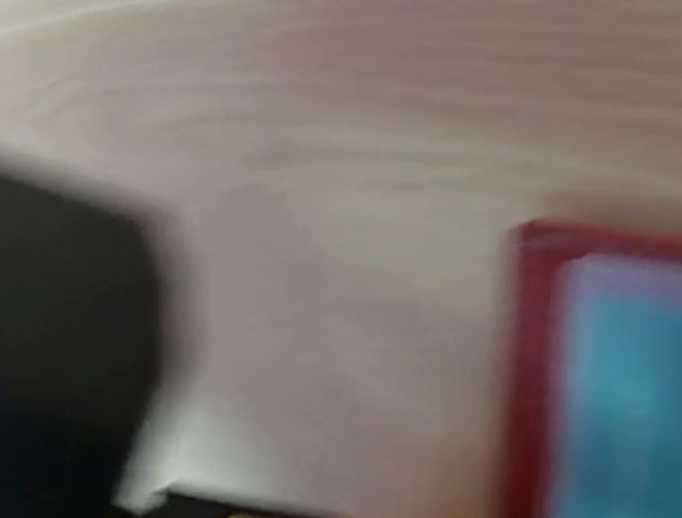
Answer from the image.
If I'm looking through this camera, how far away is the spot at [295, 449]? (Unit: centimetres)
19.8
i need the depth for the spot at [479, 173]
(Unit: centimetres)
15.3
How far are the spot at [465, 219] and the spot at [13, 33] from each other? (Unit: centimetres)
26.9
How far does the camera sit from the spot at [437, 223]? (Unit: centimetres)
16.1
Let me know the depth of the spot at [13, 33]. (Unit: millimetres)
342
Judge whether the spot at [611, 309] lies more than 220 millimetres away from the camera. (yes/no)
no
